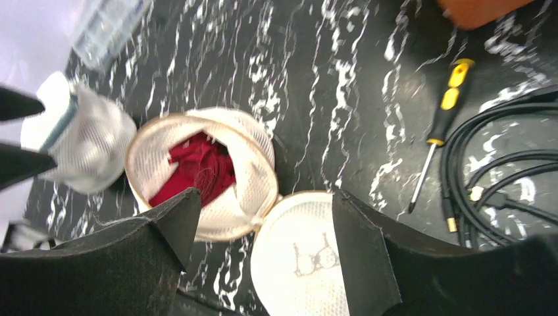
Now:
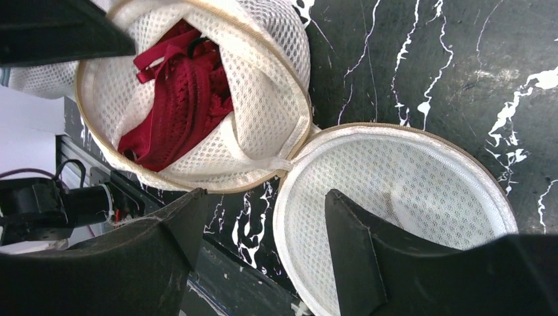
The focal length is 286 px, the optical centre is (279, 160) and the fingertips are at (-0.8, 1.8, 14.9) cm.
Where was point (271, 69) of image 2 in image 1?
[257, 160]
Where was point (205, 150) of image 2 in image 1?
[213, 207]
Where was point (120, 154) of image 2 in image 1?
[148, 204]
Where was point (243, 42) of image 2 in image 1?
[243, 147]
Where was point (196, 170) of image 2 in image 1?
[203, 223]
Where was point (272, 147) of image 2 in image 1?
[254, 207]
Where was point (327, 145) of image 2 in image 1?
[287, 206]
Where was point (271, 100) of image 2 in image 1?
[255, 178]
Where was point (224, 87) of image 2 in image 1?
[231, 169]
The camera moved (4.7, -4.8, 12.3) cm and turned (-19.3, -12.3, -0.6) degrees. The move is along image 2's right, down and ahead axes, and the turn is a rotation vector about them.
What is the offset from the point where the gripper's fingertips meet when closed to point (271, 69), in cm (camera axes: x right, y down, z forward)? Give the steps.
Same point in image 1: (257, 160)
Lens distortion: small
Without the rotation = (257, 160) rotated by (19.3, 12.3, 0.6) degrees = (320, 59)
Disparity in x = 320 - 271 = 49 px
Pixels from centre = 320 - 279 = 41 px
Depth = (focal length * move right - pixels from centre * move ahead) / disparity = (286 * 4.7 - 41 * 12.3) / 49 = (1344.2 - 504.3) / 49 = 839.9 / 49 = 17.1 cm
Right of the camera = (x - centre x) * depth / focal length = (271 - 279) * 17.1 / 286 = -0.5 cm
Down from the camera = (y - centre y) * depth / focal length = (69 - 160) * 17.1 / 286 = -5.4 cm
From the fingertips = (right, down, depth) - fingertips = (-0.5, -5.4, 17.1) - (-0.8, 1.8, 14.9) = (0.3, -7.2, 2.2) cm
Between the fingers? no
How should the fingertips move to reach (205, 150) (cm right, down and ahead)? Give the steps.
Same point in image 1: (213, 207)
Lens distortion: small
Without the rotation = (213, 207) rotated by (19.3, 12.3, 0.6) degrees = (276, 109)
Disparity in x = 276 - 205 = 71 px
Pixels from centre = 276 - 279 = -3 px
Depth = (focal length * move right - pixels from centre * move ahead) / disparity = (286 * 4.7 - (-3) * 12.3) / 71 = (1344.2 - (-36.9)) / 71 = 1381.1 / 71 = 19.5 cm
Right of the camera = (x - centre x) * depth / focal length = (205 - 279) * 19.5 / 286 = -5.0 cm
Down from the camera = (y - centre y) * depth / focal length = (150 - 160) * 19.5 / 286 = -0.7 cm
From the fingertips = (right, down, depth) - fingertips = (-5.0, -0.7, 19.5) - (-0.8, 1.8, 14.9) = (-4.2, -2.5, 4.6) cm
Between the fingers? no
